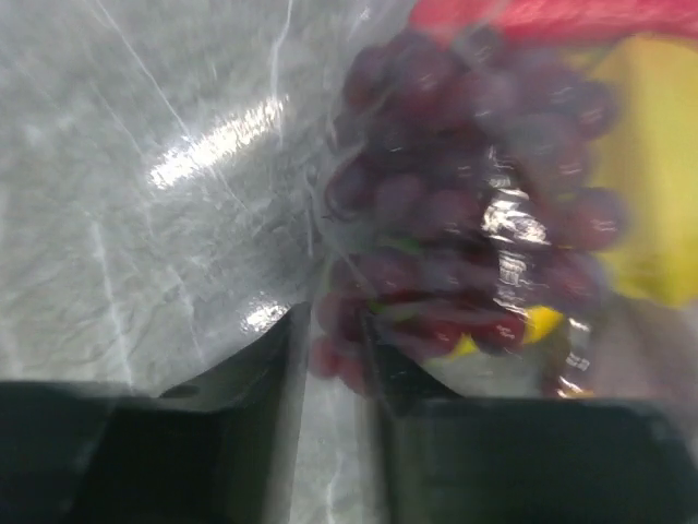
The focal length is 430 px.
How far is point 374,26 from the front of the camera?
0.640 feet

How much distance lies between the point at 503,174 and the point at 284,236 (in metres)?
0.12

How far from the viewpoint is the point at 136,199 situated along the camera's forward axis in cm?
19.9

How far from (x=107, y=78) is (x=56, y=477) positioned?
0.637ft

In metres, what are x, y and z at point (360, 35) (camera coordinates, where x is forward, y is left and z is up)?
(0.195, -0.006, 0.105)

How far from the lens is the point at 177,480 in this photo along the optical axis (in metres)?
0.06

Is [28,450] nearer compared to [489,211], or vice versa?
[28,450]

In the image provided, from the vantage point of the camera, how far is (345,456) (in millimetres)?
250

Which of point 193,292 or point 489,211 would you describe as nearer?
point 489,211

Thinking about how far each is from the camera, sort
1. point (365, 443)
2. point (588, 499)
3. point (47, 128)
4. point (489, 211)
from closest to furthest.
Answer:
point (588, 499) → point (489, 211) → point (47, 128) → point (365, 443)

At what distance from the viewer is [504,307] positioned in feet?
0.42

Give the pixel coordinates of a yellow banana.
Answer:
(654, 175)

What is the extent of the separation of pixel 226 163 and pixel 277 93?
4.0 cm

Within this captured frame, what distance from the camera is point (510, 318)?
12.9 cm

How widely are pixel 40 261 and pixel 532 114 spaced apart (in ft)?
0.71

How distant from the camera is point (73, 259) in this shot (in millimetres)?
201

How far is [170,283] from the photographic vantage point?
0.21 meters

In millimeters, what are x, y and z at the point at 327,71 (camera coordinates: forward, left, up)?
(197, 9, 89)
